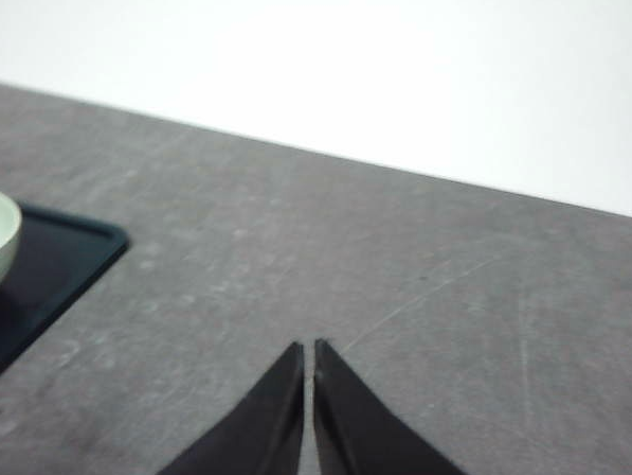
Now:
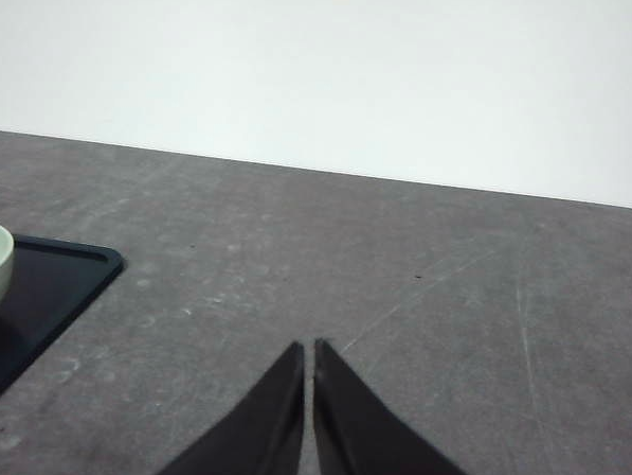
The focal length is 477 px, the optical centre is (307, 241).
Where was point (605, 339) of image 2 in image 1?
[603, 359]
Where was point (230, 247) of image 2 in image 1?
[236, 232]
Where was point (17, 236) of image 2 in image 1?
[24, 205]
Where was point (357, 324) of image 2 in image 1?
[358, 325]
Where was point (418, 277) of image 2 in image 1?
[423, 279]
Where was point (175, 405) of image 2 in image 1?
[172, 398]
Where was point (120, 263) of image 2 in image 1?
[125, 242]
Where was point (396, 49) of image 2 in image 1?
[421, 36]
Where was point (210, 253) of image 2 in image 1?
[215, 238]
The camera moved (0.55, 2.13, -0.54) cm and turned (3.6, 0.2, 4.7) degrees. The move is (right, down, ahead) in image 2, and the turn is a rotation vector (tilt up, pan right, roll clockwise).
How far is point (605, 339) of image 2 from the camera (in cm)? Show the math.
In image 1: (603, 359)
Lens distortion: small
Without the rotation = (603, 359) rotated by (-3.6, -0.2, -4.7) degrees = (615, 366)
Parallax in y = 366 - 339 = 27 px
Pixels from centre = 366 - 241 = 125 px
Depth = (focal length * move down - pixels from centre * move ahead) / parallax = (477 * 2.13 - 125 * (-0.54)) / 27 = (1016.01 - (-67.5)) / 27 = 1083.51 / 27 = 40.1 cm
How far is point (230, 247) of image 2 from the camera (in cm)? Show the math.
In image 1: (236, 232)
Lens distortion: small
Without the rotation = (236, 232) rotated by (-3.6, -0.2, -4.7) degrees = (235, 268)
Parallax in y = 268 - 247 = 21 px
Pixels from centre = 268 - 241 = 27 px
Depth = (focal length * move down - pixels from centre * move ahead) / parallax = (477 * 2.13 - 27 * (-0.54)) / 21 = (1016.01 - (-14.58)) / 21 = 1030.59 / 21 = 49.1 cm
